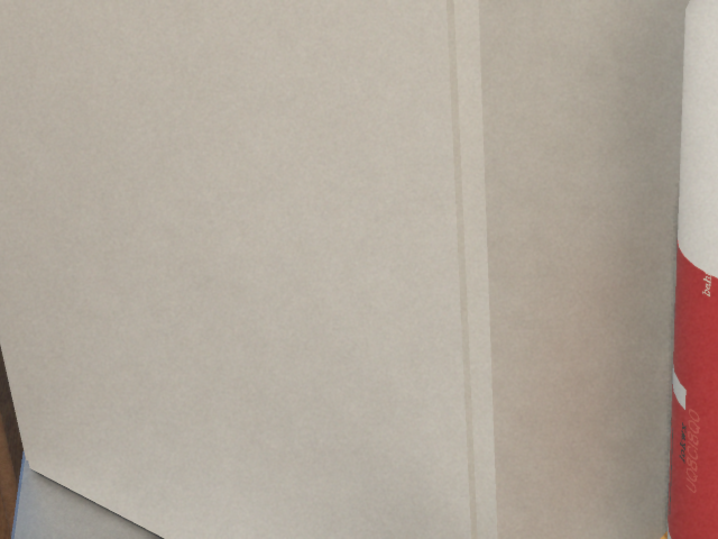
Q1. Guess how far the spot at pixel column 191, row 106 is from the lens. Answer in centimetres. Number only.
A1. 41

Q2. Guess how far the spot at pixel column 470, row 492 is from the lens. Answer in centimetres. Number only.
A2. 39

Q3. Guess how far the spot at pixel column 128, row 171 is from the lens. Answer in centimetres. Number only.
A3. 45

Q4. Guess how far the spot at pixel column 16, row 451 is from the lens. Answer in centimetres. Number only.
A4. 222

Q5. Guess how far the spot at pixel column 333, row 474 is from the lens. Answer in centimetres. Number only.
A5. 43

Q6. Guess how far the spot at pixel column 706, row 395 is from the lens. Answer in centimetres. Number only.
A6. 39

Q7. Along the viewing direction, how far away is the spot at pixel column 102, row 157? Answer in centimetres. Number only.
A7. 46

